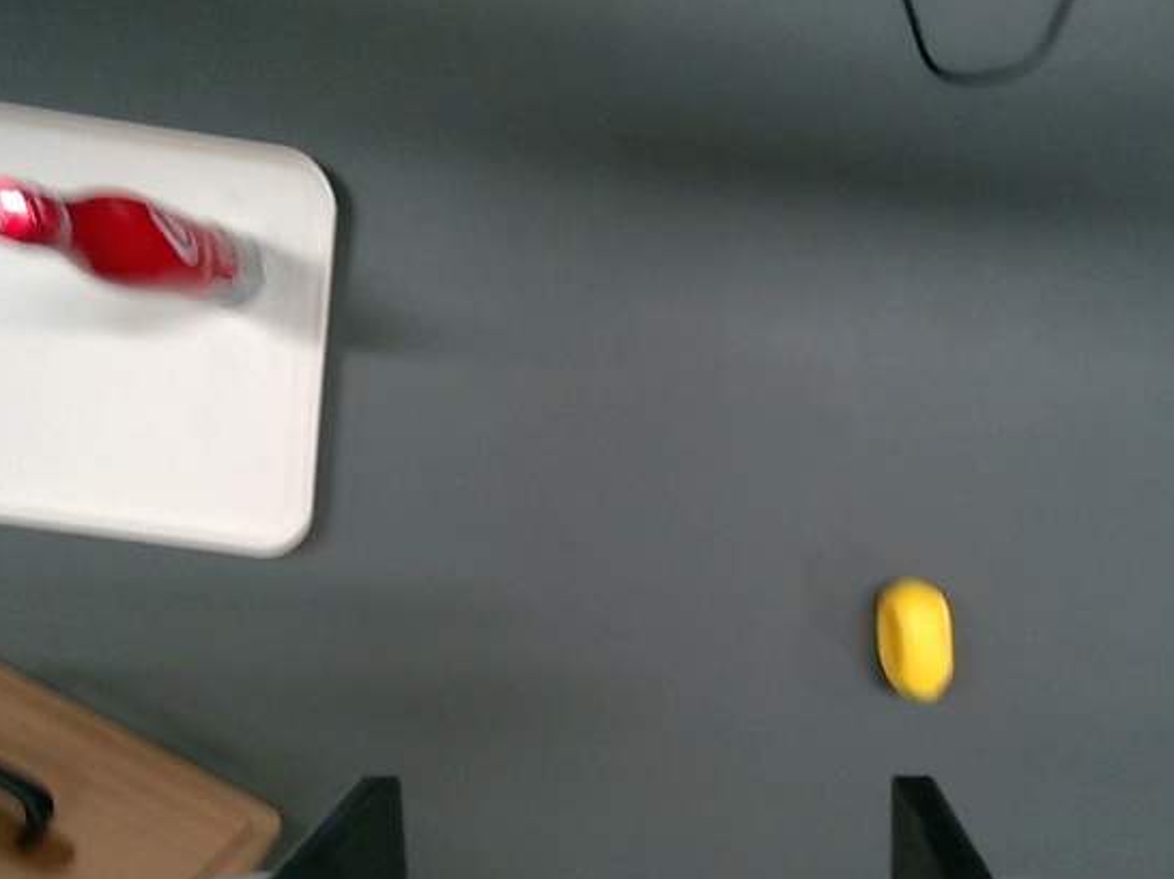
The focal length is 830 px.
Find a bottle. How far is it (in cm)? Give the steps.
Location: (127, 239)
Edges: (110, 279), (138, 196)
Apparent size = sqrt((138 - 110)^2 + (279 - 196)^2) = 88 px
Actual size: about 4.7 cm
Depth = focal length * actual size / apparent size = 830 * 4.7 / 88 = 44.3 cm
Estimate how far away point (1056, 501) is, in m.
0.59
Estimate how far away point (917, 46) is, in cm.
54.2
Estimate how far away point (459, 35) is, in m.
0.53
